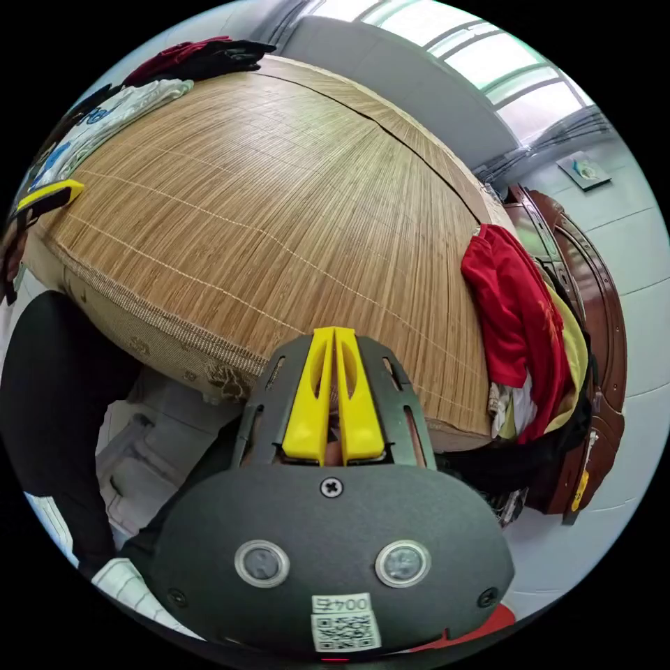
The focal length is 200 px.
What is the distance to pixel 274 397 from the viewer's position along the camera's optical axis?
0.259ft

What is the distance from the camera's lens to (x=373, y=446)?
0.206 feet

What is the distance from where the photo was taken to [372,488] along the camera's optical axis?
0.150 feet

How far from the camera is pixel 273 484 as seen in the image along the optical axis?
0.153ft

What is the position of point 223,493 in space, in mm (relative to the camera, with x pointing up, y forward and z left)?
(-44, 43, 33)

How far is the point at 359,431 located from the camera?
0.222ft

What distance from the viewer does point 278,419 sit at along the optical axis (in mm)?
70

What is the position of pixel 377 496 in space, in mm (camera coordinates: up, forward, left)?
(-42, 44, -12)

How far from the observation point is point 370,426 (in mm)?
70

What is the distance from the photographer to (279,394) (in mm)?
80

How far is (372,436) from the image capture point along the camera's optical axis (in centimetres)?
6.6

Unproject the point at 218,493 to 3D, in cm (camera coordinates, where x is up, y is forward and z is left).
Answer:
(-4.4, 4.2, 3.4)
